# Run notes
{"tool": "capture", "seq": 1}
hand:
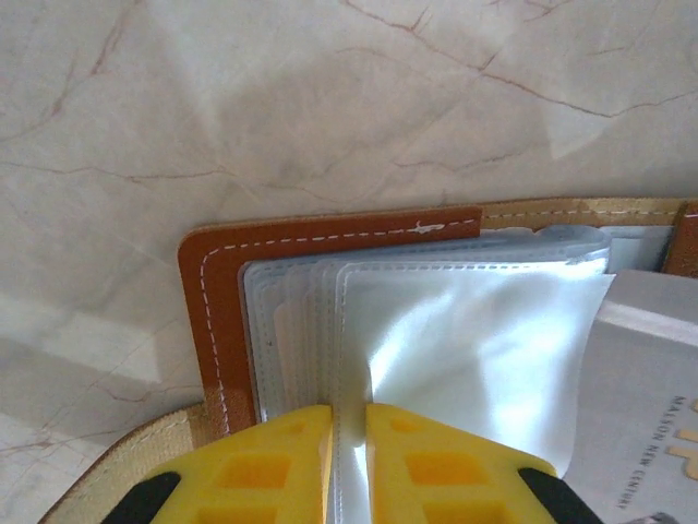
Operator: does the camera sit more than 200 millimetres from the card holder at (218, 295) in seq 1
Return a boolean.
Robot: false
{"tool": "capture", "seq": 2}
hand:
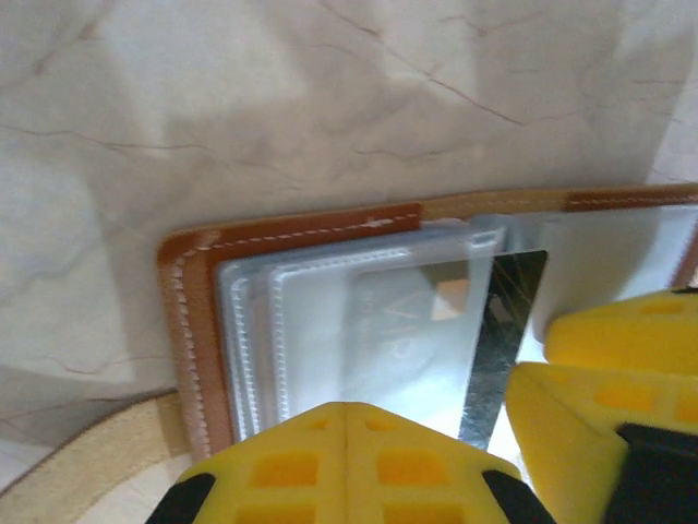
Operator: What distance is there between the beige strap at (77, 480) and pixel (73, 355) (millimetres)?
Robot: 29 millimetres
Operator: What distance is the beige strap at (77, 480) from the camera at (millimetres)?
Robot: 92 millimetres
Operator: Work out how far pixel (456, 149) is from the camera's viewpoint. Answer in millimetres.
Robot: 99 millimetres
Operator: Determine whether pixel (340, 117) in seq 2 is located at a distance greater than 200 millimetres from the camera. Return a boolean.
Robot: false
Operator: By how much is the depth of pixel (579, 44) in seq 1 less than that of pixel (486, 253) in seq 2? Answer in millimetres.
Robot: 26 millimetres
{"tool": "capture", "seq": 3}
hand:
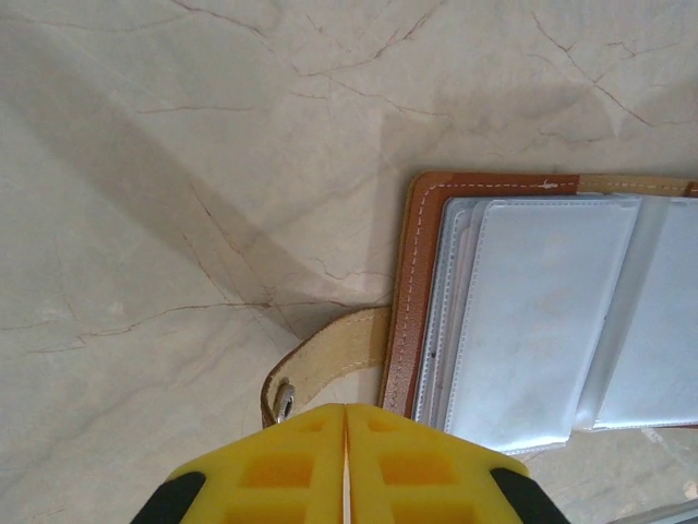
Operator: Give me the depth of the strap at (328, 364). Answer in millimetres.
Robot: 128 millimetres
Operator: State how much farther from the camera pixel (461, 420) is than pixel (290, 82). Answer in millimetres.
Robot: 47 millimetres
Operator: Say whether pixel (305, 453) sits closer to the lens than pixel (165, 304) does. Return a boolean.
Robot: true
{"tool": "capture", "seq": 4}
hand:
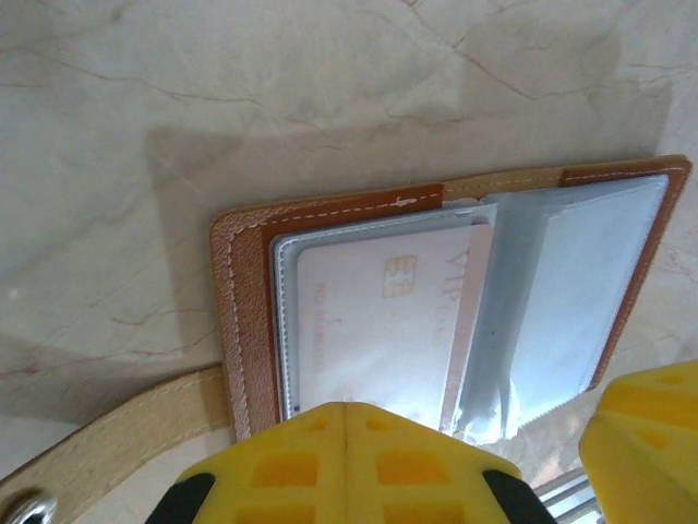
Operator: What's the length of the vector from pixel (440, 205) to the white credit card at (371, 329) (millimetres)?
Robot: 36 millimetres
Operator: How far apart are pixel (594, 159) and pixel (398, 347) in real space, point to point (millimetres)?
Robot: 87 millimetres
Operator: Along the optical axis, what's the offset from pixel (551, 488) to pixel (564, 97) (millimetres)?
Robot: -131 millimetres
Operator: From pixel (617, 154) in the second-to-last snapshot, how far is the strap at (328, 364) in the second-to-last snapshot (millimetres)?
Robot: 114 millimetres
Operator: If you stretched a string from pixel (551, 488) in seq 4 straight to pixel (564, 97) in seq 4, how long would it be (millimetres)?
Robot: 229 millimetres
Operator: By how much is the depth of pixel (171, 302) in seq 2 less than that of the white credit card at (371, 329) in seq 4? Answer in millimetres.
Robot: 25 millimetres
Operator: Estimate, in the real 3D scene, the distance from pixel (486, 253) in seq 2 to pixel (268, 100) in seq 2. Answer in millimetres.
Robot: 60 millimetres
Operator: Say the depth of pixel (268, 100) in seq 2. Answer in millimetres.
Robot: 78 millimetres
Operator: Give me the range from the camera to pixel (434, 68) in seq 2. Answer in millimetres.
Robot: 88 millimetres
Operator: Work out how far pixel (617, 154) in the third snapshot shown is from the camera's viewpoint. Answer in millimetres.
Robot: 137 millimetres
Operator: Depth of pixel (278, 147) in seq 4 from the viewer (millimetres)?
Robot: 89 millimetres
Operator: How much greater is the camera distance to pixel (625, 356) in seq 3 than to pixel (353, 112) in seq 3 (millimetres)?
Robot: 49 millimetres
